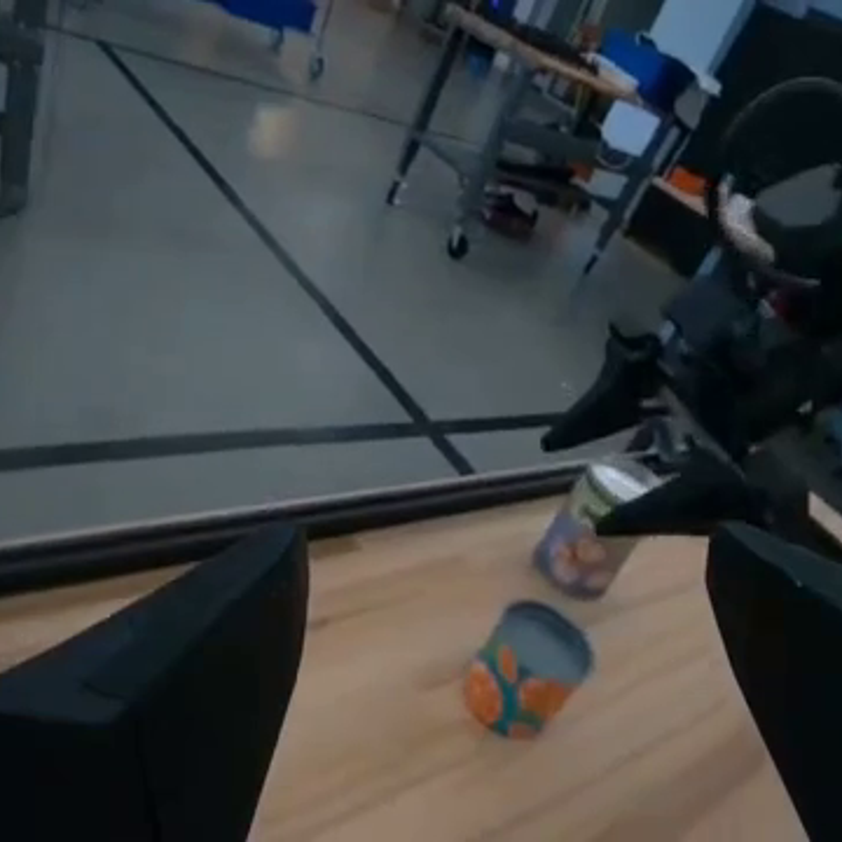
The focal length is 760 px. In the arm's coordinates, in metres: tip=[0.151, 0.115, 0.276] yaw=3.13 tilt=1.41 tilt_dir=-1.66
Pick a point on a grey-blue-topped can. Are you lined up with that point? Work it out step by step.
Grey-blue-topped can: at (532, 674)
Going straight down, the gripper lands: below the picture
Error right in the picture ≈ 0.151 m
Error up in the picture ≈ 0.226 m
Picture right, in the arm's axes = (cos(yaw), sin(yaw)) = (cos(3.13), sin(3.13)) = (-1.000, 0.012)
Picture up, in the arm's axes = (-sin(yaw), cos(yaw)) = (-0.012, -1.000)
Move = error right · picture right + error up · picture up = 0.151 · (-1.000, 0.012) + 0.226 · (-0.012, -1.000) = (-0.154, -0.224) m
New position = tip + move = (0.151, 0.115) + (-0.154, -0.224) = (-0.003, -0.109) m
Length of the move = √((-0.154)² + (-0.224)²) = 0.272 m
Lined up (within 0.02 m)? 0.272 ≥ 0.02, so no
